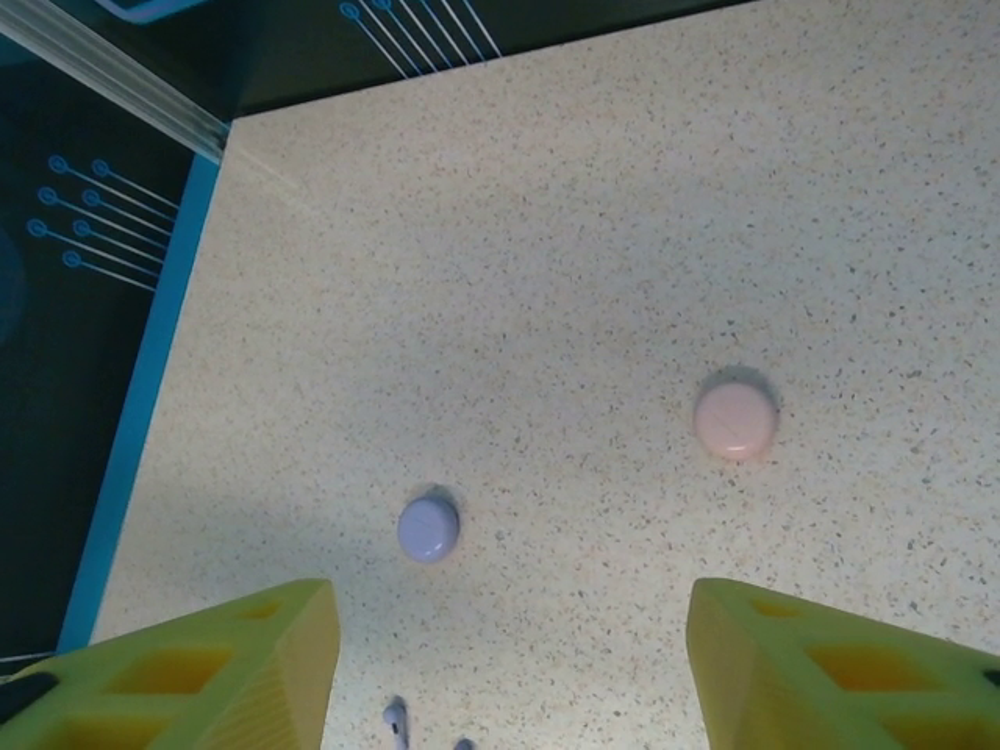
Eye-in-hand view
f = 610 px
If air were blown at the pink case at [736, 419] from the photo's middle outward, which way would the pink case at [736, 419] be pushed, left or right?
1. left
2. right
2. right
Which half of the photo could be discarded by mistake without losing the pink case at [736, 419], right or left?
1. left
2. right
1. left
